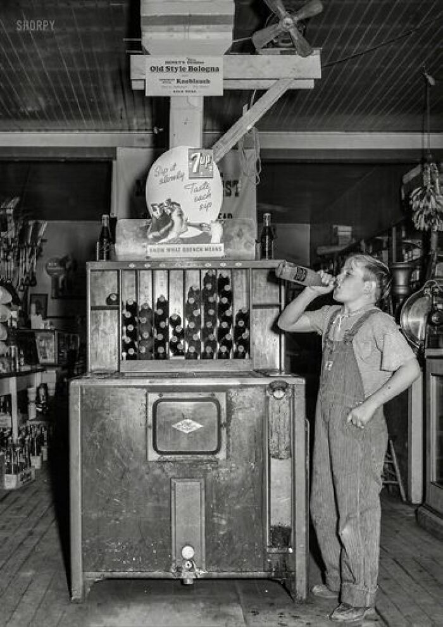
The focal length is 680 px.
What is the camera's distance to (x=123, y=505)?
3.16 meters

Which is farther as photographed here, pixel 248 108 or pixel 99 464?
pixel 248 108

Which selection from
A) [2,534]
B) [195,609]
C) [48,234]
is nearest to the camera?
[195,609]

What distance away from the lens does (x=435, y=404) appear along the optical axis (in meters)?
4.62

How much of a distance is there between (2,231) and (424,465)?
513 centimetres

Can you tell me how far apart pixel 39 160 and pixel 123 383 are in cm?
502

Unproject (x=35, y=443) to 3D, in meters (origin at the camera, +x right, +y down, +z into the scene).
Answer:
(-1.88, 1.31, 6.89)

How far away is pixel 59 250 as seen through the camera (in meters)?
12.3

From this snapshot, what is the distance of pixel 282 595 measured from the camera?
129 inches

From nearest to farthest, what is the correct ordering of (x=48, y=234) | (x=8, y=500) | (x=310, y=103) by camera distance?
(x=8, y=500) < (x=310, y=103) < (x=48, y=234)

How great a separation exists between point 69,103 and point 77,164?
2221mm

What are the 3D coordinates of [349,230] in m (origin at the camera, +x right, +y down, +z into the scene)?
(1.83, -1.19, 9.77)

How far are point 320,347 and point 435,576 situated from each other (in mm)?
5240

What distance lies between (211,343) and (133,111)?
3.59 metres

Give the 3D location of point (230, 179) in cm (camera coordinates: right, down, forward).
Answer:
(9, -135, 687)

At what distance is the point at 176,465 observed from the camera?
3.17 m

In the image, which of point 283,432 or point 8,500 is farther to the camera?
point 8,500

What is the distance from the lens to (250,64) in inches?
181

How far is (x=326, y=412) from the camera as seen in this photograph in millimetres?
3068

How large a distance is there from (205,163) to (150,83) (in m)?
0.72

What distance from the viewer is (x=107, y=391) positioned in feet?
10.5

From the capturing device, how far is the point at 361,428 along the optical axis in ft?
9.64
